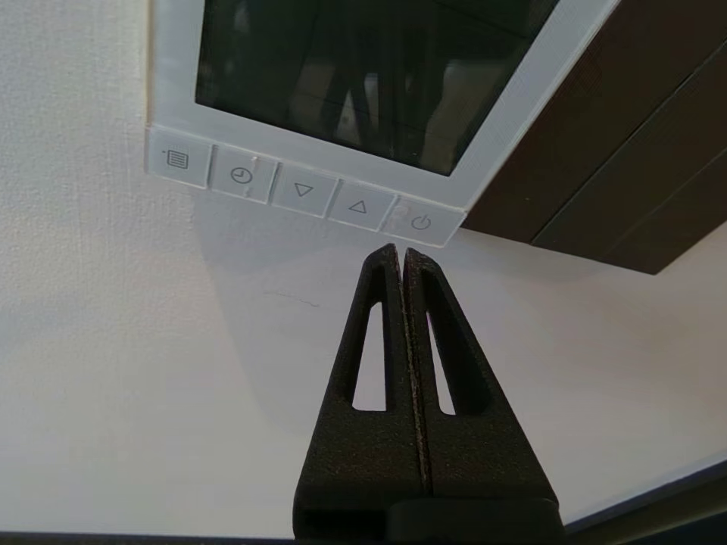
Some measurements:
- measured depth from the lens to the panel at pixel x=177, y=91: 10.9 centimeters
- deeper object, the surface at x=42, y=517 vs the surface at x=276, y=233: The surface at x=42, y=517
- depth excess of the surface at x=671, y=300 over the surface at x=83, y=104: 7.4 centimeters
